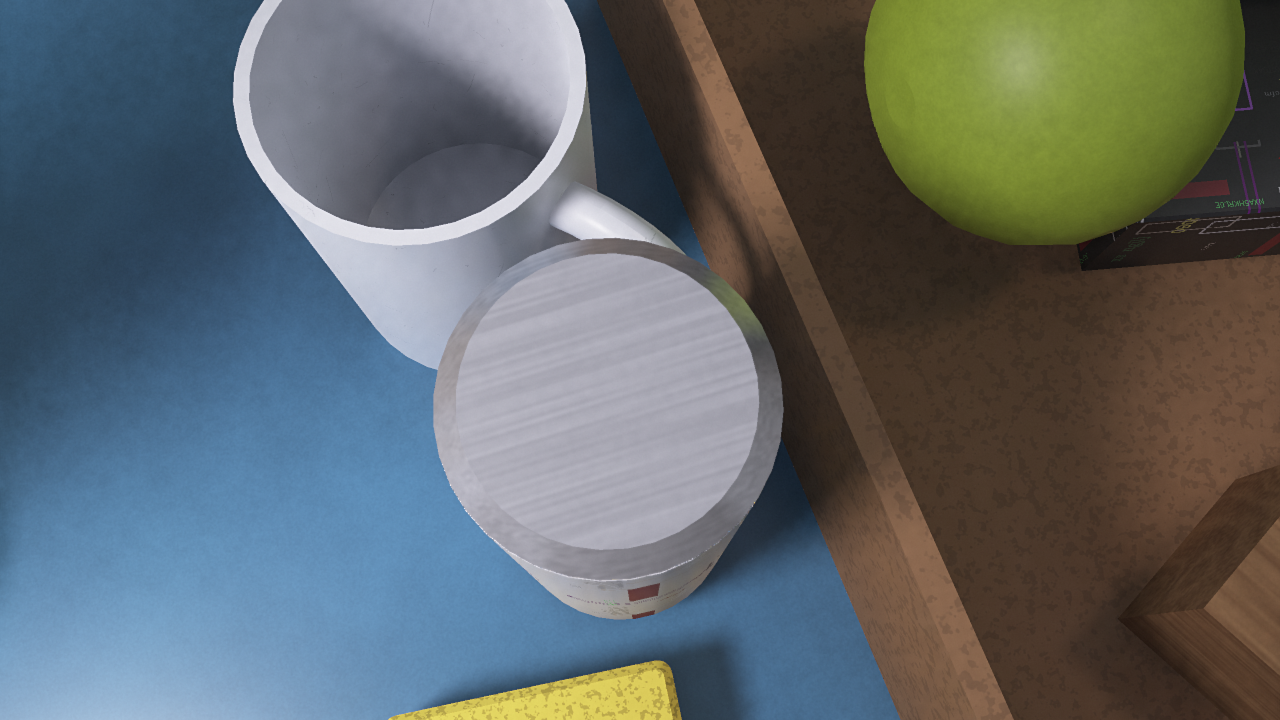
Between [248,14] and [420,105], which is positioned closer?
[420,105]

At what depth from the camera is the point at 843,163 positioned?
0.33 meters

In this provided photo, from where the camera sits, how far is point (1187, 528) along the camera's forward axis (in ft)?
1.01

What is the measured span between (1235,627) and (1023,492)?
2.56 inches

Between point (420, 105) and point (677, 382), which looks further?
point (420, 105)

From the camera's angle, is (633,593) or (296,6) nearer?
(633,593)

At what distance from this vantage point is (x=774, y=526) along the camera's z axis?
1.019 ft

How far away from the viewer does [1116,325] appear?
32.1 centimetres

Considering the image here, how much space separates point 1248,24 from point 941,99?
0.357ft

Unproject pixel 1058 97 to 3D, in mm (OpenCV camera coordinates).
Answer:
(79, -50, 233)

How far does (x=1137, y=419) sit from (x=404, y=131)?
201 millimetres

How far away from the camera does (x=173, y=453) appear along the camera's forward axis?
316 millimetres

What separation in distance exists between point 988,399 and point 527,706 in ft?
0.46

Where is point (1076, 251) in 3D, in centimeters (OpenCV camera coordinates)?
(11.6, -2.9, 32.6)

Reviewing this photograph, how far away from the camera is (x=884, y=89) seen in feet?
0.86

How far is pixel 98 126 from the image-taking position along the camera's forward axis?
1.111 feet

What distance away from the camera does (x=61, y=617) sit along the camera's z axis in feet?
1.00
